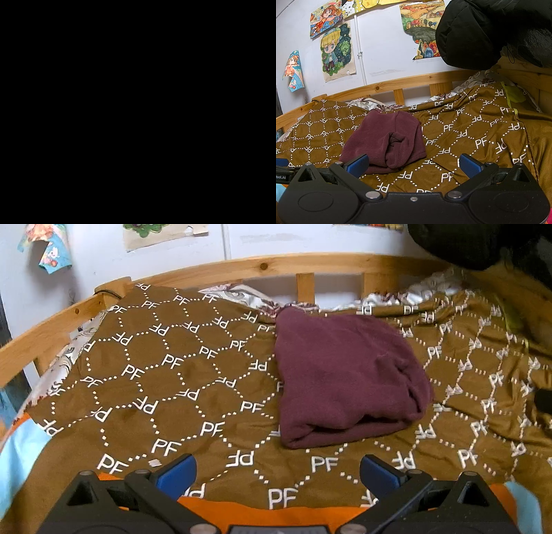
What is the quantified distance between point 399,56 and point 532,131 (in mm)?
715

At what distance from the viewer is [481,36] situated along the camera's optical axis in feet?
1.181

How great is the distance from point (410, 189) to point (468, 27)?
0.485 meters

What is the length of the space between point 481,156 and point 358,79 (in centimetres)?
77.4

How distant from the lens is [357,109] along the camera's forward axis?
66.8cm

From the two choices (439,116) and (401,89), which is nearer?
(439,116)

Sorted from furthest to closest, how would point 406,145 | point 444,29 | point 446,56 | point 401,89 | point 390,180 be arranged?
point 401,89
point 446,56
point 444,29
point 406,145
point 390,180

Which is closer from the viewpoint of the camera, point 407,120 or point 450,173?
point 450,173

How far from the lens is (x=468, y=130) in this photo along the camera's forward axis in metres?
0.387

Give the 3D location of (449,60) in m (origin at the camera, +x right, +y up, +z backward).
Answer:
(0.129, 0.190, -0.477)

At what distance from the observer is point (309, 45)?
2.421 feet

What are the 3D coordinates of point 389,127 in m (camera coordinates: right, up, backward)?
(-0.078, -0.050, -0.446)

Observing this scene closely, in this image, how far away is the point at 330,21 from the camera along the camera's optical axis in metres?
0.677

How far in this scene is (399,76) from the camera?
0.778 meters

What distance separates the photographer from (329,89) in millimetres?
826

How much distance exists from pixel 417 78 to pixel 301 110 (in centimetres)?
70.1

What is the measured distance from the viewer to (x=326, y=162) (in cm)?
39.9

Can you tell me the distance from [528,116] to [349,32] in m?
0.978

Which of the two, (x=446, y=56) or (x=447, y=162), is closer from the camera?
(x=447, y=162)

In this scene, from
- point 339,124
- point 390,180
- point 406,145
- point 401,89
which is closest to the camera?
point 390,180

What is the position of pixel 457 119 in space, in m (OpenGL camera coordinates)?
(0.145, -0.026, -0.459)

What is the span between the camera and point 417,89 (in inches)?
29.61

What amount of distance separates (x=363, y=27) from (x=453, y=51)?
59.9cm
